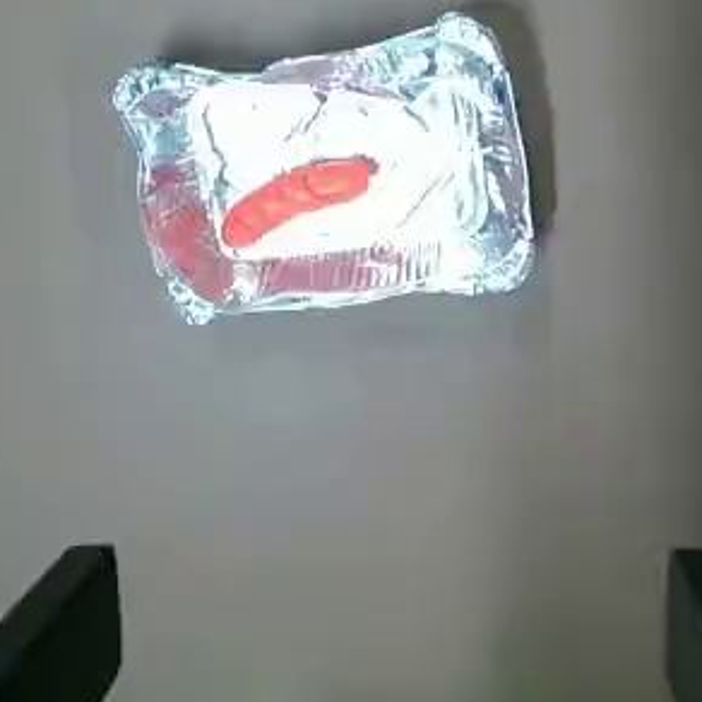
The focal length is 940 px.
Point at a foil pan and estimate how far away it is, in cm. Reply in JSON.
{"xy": [344, 176], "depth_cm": 56.1}
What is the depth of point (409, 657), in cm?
66.1
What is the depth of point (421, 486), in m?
0.626
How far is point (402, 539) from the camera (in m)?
0.637
